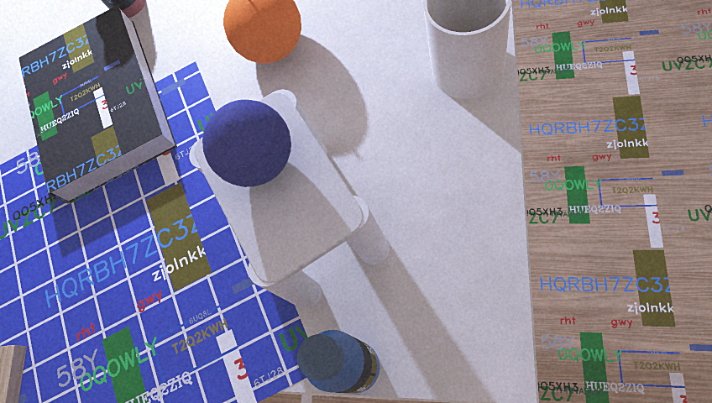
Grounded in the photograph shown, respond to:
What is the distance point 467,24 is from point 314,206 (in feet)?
0.879

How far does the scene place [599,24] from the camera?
1306 millimetres

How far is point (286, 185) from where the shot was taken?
425 millimetres

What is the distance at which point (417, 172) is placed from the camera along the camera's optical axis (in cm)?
52.3

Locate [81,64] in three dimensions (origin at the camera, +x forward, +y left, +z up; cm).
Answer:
(62.5, 32.4, 16.2)

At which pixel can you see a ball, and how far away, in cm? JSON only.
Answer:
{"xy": [246, 143], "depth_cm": 37.4}

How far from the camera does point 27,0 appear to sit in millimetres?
733

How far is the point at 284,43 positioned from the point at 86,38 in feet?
0.861

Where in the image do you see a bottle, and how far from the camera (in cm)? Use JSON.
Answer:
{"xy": [338, 363], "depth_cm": 35.6}

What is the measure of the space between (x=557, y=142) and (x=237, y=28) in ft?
2.947

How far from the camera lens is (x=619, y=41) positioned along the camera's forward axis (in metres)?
1.280

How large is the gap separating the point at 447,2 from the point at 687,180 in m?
0.899

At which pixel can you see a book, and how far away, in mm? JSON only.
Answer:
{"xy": [94, 106], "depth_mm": 598}

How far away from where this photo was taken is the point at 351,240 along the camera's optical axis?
1.397 ft

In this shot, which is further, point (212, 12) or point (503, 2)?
point (212, 12)

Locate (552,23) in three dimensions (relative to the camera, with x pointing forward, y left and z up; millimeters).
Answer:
(1334, -497, 448)

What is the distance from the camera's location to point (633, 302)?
107.4 cm

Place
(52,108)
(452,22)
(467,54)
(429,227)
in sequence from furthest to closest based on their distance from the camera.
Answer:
1. (52,108)
2. (452,22)
3. (429,227)
4. (467,54)

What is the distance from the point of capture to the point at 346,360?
0.374 metres

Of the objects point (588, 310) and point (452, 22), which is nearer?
point (452, 22)
